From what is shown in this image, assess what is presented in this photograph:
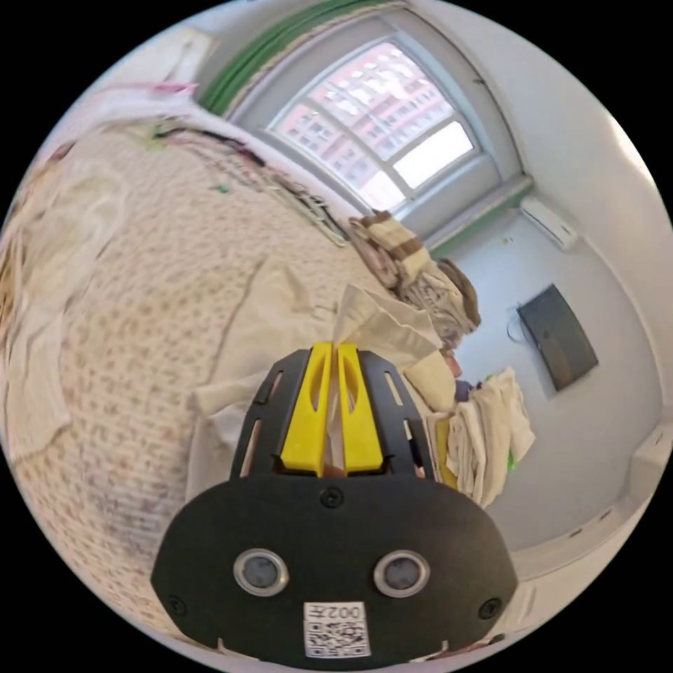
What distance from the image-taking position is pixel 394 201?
6.899 feet

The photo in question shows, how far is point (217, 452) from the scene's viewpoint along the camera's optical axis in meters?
0.15

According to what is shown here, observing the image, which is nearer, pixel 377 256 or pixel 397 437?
pixel 397 437

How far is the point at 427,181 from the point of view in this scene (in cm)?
183.3

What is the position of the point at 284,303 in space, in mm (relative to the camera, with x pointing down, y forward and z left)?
(-69, 326, 93)

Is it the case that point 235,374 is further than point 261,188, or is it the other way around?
point 261,188

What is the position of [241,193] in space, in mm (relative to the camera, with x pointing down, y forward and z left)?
(-411, 409, 267)

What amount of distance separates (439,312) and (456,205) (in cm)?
239.0

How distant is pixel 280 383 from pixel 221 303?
0.22 m

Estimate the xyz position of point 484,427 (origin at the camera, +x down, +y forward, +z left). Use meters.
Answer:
(0.217, 0.403, -0.375)

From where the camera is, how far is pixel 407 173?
178.0cm

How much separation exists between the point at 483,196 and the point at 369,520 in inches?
128.03

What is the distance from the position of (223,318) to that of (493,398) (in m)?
0.62

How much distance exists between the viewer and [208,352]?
0.656 ft

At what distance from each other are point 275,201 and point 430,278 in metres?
0.63

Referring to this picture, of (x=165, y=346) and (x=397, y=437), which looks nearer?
(x=397, y=437)

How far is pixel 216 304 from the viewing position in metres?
0.24

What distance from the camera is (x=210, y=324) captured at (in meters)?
0.22

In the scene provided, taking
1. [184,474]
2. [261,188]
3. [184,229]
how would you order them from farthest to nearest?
[261,188], [184,229], [184,474]

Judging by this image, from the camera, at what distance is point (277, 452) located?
0.06m

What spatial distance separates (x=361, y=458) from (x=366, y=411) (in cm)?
2.1

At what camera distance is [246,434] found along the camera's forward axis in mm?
67

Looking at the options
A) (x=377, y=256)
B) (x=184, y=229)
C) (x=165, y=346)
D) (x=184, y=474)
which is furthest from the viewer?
(x=377, y=256)
